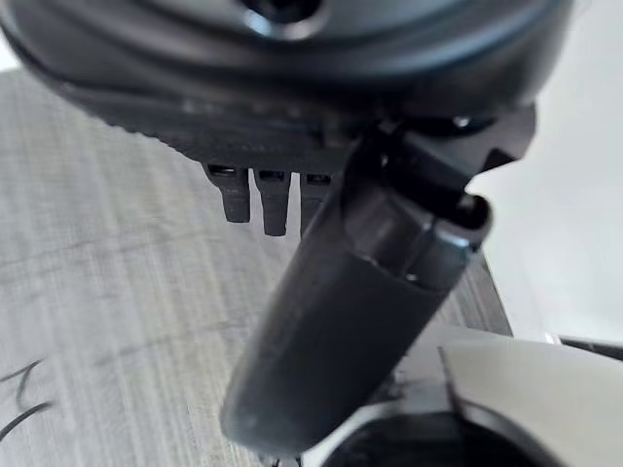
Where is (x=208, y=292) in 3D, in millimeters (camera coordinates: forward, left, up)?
(594, 233, -96)

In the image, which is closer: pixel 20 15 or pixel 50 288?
pixel 20 15

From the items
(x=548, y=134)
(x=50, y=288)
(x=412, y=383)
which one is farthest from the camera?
(x=50, y=288)

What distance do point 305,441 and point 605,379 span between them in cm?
8.0

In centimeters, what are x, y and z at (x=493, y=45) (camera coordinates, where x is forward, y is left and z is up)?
(4.2, -2.4, 2.8)

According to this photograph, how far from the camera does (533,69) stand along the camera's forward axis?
46 mm

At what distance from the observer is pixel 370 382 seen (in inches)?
2.46

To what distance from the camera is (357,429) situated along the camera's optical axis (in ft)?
0.209

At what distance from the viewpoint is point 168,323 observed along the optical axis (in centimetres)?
57.8

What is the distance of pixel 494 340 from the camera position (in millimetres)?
87

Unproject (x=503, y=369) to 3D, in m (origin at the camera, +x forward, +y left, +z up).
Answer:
(0.069, -0.042, -0.029)

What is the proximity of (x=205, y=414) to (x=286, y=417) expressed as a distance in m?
0.612

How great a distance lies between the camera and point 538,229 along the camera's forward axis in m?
0.570

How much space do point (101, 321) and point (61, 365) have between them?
0.336 ft

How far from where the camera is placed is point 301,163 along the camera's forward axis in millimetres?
81

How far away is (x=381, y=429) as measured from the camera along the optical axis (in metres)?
0.061

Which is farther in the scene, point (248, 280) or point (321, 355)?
point (248, 280)

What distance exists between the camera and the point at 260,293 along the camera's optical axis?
1.990 feet

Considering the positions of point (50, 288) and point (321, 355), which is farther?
point (50, 288)

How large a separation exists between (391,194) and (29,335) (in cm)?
76.9

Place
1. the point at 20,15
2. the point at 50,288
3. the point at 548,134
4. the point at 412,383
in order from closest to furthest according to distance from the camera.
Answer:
the point at 20,15
the point at 412,383
the point at 548,134
the point at 50,288

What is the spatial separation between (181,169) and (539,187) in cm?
69.3

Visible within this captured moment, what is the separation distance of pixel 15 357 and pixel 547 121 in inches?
40.15
